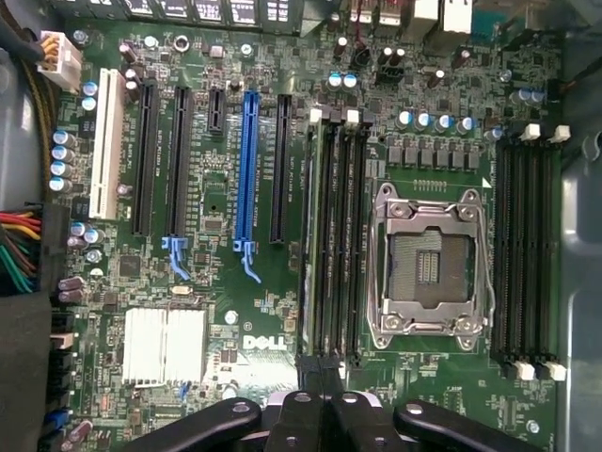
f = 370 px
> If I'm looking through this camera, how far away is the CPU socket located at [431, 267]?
23.6 centimeters
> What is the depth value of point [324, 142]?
23.3 centimeters
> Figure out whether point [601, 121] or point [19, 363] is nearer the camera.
Point [19, 363]
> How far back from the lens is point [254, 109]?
22.4 centimeters
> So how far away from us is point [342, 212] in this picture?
23.3 centimeters
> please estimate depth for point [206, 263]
22.7 centimeters
